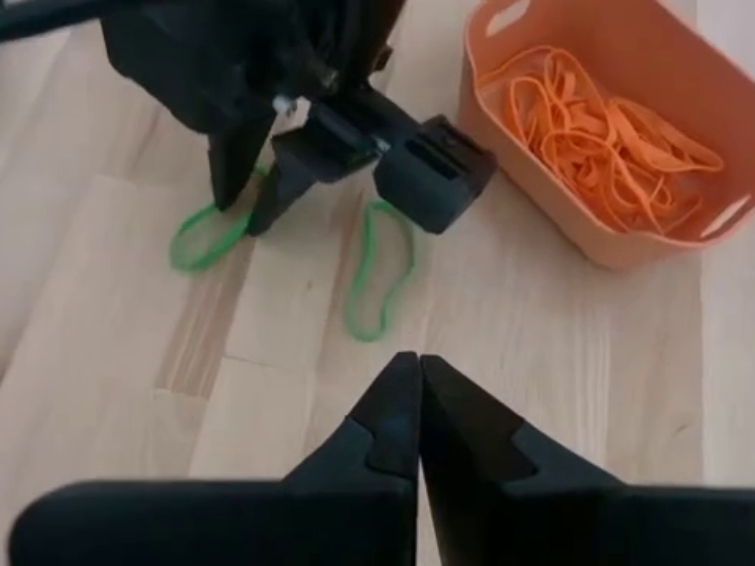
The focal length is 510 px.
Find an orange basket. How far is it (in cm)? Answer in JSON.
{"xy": [647, 57], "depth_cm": 25.9}
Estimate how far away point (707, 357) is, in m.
0.257
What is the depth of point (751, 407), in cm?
25.0
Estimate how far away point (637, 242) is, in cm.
23.3
